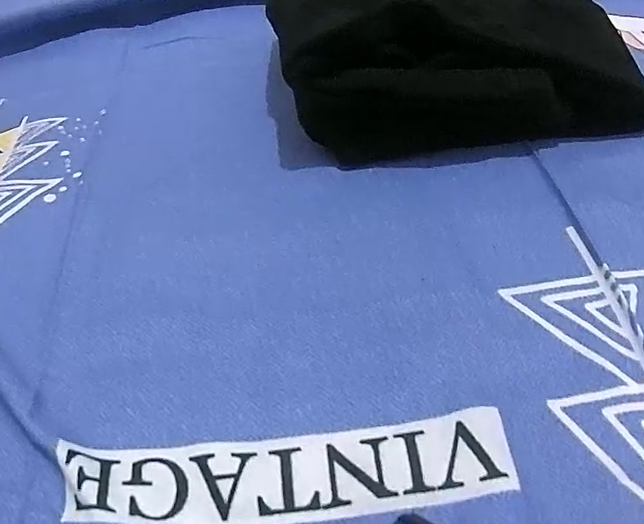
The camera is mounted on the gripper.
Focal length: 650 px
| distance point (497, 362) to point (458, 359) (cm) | 1.5 |
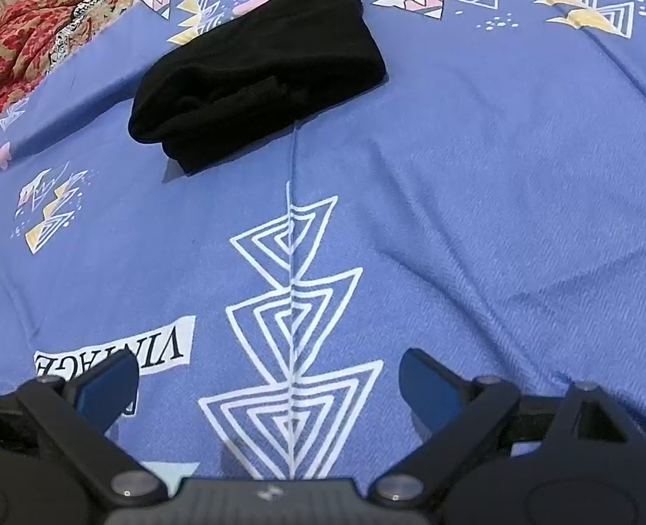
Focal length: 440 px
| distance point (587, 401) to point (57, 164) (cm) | 64.6 |
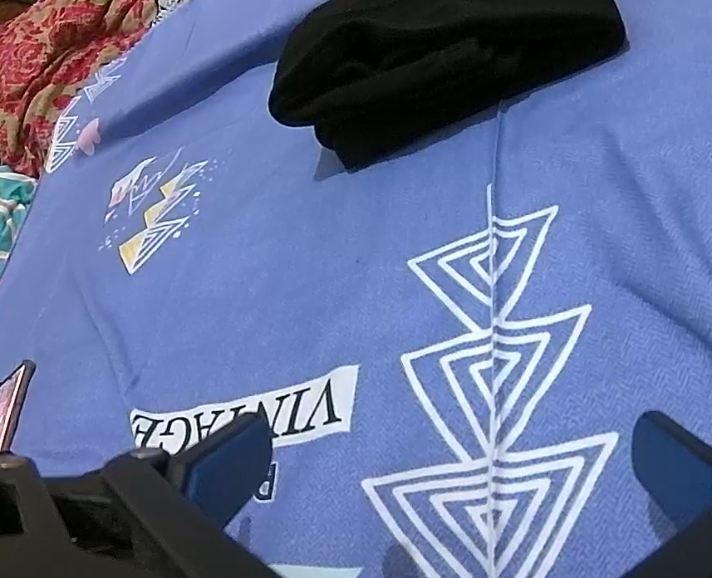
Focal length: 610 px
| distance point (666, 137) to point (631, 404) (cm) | 12.4 |
